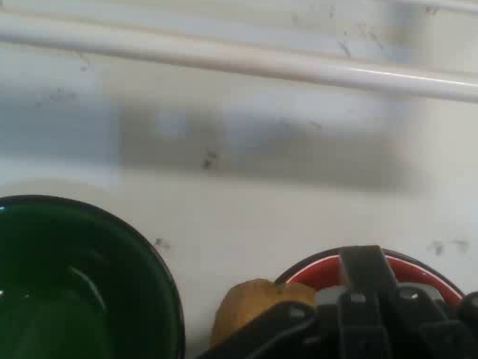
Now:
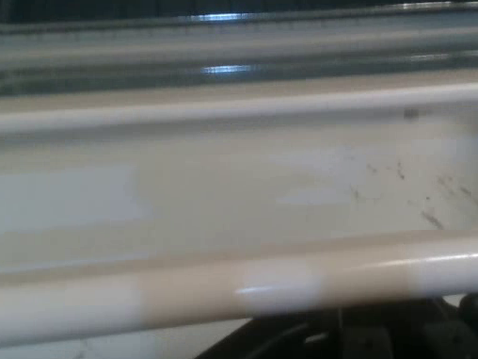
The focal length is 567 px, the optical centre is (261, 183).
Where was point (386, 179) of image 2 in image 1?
[320, 14]
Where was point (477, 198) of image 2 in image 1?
[380, 41]
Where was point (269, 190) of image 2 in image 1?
[233, 1]
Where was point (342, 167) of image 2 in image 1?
out of view
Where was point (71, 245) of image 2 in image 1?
[82, 0]
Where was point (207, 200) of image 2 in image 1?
out of view
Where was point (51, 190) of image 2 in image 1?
out of view
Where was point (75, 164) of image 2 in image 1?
out of view
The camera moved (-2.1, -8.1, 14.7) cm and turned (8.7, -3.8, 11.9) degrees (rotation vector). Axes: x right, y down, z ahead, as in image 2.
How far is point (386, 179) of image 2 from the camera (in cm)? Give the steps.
Same point in image 1: (320, 14)
Lens distortion: small
Corrected for the turn = (320, 14) rotated by (-8.7, 3.8, -11.9) degrees = (329, 91)
Shift in y = 91 − 179 = -88 px
Pixels from centre = 91 − 183 = -92 px
Depth = (focal length × move down − pixels from centre × move ahead) / shift = (567 × (-8.1) − (-92) × 14.7) / (-88) = (-4592.7 − (-1352.4)) / (-88) = -3240.3 / (-88) = 36.8 cm
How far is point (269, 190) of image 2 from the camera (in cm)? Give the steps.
Same point in image 1: (233, 1)
Lens distortion: small
Corrected for the turn = (233, 1) rotated by (-8.7, 3.8, -11.9) degrees = (244, 97)
Shift in y = 97 − 190 = -93 px
Pixels from centre = 97 − 183 = -86 px
Depth = (focal length × move down − pixels from centre × move ahead) / shift = (567 × (-8.1) − (-86) × 14.7) / (-93) = (-4592.7 − (-1264.2)) / (-93) = -3328.5 / (-93) = 35.8 cm
